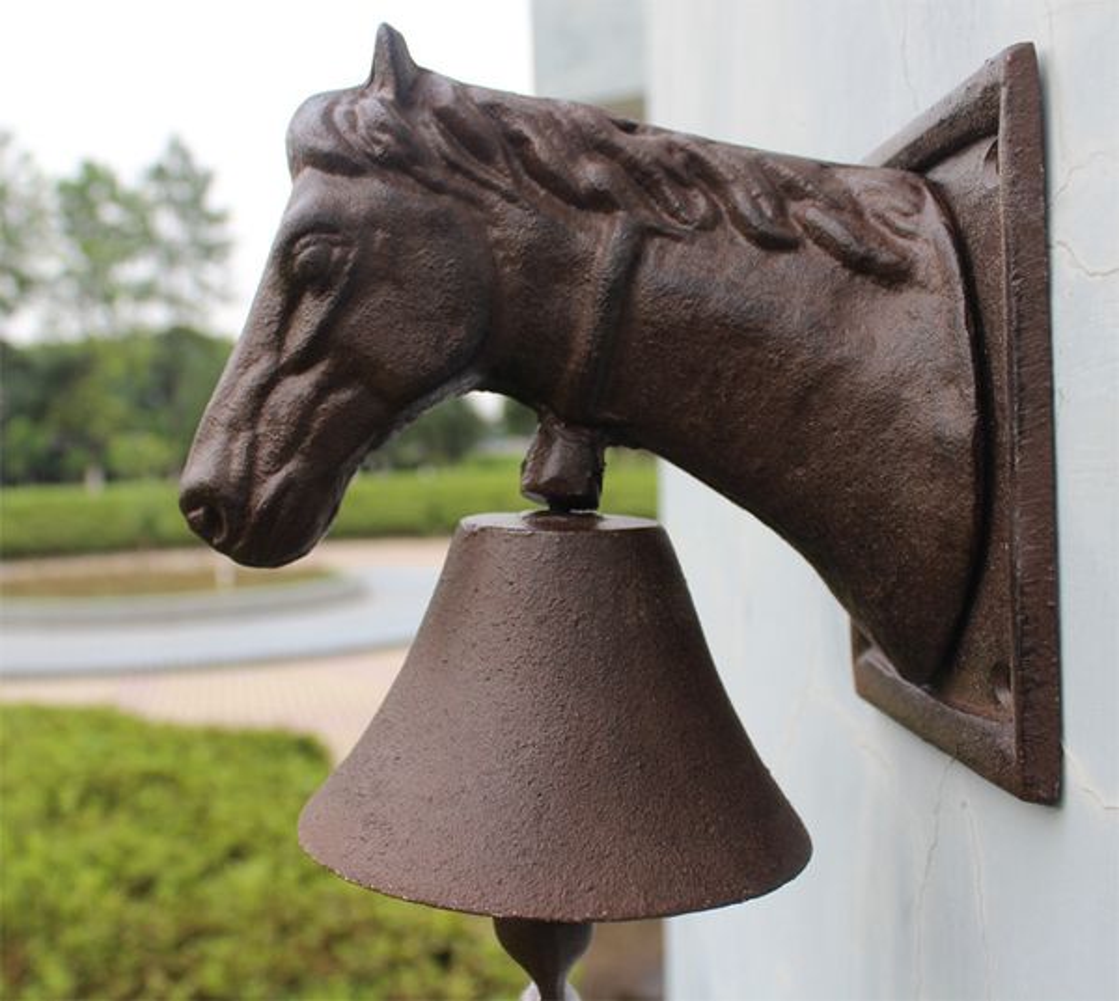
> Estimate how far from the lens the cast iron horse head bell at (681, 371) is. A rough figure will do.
~410 millimeters.
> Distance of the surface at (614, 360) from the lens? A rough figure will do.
~406 millimeters.
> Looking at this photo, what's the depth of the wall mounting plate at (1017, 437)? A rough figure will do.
~382 millimeters.
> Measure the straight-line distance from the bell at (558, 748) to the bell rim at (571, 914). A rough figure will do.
~38 millimeters.
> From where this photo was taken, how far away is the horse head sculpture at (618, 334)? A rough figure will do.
~404 millimeters.
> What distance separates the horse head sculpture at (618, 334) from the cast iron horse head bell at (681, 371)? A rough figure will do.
~18 millimeters.
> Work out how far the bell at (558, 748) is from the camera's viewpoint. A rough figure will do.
~394 millimeters.
